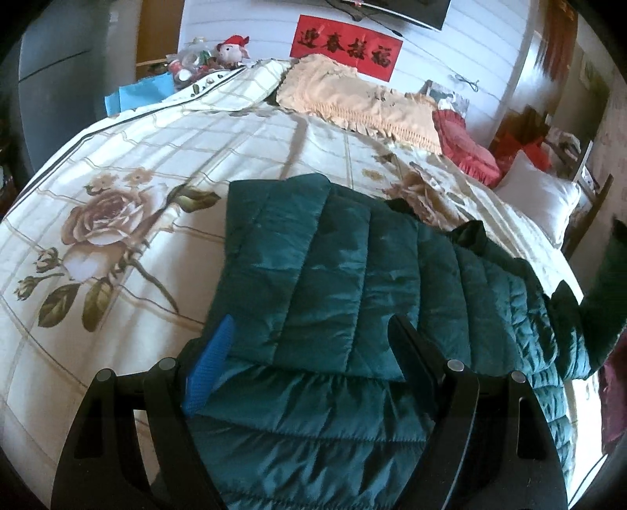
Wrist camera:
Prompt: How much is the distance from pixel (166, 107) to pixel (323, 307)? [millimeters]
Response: 675 mm.

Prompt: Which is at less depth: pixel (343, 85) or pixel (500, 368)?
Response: Pixel (500, 368).

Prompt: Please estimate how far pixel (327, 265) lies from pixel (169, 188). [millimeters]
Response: 245 mm.

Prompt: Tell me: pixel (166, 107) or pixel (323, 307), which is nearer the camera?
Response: Pixel (323, 307).

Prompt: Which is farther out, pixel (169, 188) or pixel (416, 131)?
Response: Pixel (416, 131).

